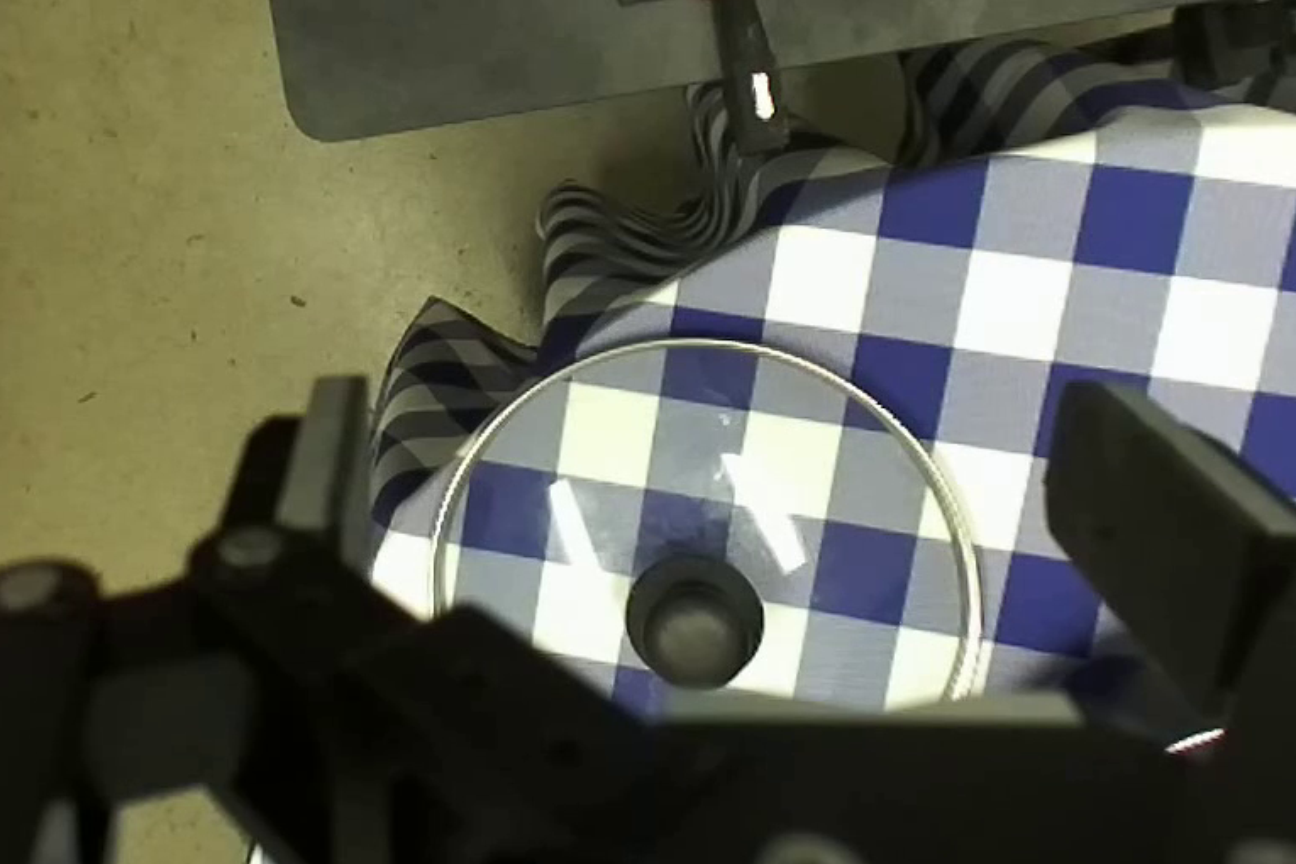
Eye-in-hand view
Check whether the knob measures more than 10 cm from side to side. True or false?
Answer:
False.
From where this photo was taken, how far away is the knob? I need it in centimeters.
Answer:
53.4 cm.
